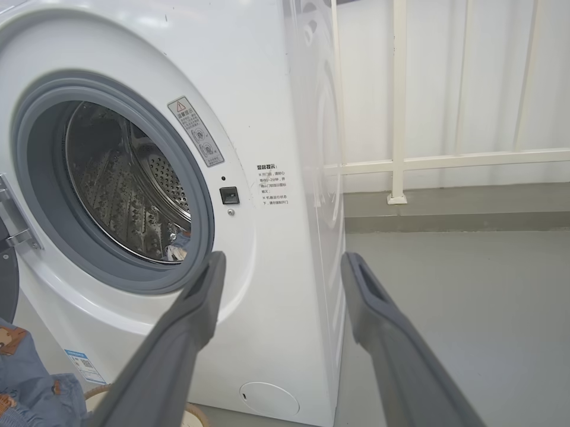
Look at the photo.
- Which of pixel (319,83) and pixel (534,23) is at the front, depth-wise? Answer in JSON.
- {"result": "pixel (319,83)"}
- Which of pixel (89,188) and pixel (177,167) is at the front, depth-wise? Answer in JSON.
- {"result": "pixel (177,167)"}
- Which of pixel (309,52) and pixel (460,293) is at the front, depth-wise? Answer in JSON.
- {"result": "pixel (309,52)"}
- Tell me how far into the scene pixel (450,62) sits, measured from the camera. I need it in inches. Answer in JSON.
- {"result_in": 33.5}
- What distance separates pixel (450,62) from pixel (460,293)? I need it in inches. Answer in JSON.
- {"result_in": 25.7}
